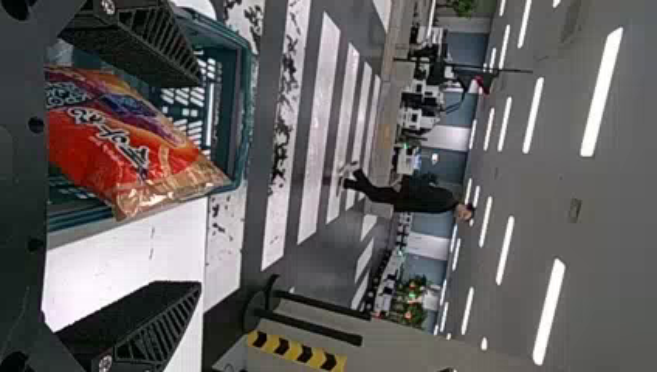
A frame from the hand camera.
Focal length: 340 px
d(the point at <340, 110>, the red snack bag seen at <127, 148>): 151.1 in
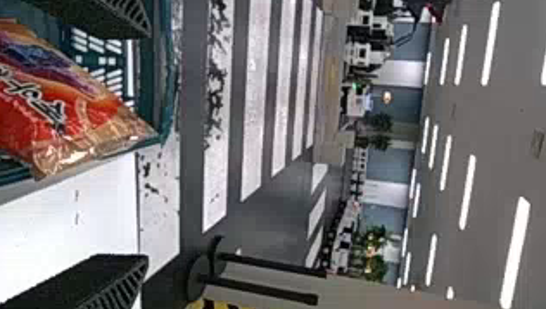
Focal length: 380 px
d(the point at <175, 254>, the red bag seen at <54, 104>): 87.9 in
